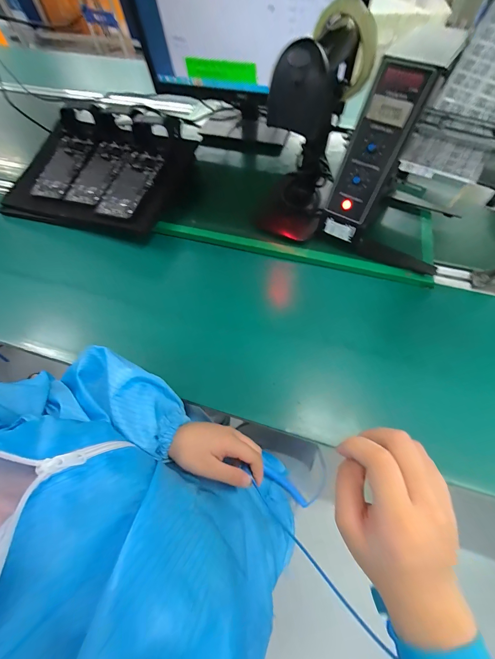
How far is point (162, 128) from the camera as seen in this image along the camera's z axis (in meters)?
0.505

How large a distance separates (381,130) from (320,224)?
148 millimetres

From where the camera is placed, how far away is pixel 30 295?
1.517 ft

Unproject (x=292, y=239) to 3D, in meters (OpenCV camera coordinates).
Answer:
(0.080, -0.160, 0.481)

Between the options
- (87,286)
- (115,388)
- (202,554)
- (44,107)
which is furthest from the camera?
(44,107)

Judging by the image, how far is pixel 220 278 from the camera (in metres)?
0.472

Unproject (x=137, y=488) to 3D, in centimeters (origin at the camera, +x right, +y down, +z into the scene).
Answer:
(-8.5, 12.3, 20.8)

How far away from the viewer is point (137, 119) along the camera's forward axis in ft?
1.602

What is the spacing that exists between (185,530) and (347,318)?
0.362 meters

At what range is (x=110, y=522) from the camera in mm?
175

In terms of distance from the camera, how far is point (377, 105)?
34.6cm

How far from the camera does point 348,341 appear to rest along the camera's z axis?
43.1 cm

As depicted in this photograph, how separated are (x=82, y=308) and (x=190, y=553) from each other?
39.2 centimetres

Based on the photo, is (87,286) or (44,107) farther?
(44,107)

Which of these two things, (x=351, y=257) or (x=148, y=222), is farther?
(x=148, y=222)

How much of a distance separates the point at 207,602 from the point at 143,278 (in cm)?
42.1

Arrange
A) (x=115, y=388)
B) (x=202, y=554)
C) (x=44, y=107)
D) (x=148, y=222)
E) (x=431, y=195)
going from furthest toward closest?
(x=44, y=107), (x=148, y=222), (x=431, y=195), (x=115, y=388), (x=202, y=554)

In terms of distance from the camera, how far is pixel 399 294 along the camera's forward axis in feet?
1.458

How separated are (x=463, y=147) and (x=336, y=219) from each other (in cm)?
17.1

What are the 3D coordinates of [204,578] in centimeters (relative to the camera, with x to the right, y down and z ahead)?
(-2.8, 16.5, 17.8)

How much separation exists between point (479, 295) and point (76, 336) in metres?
0.643

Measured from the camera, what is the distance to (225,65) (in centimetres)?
54.1
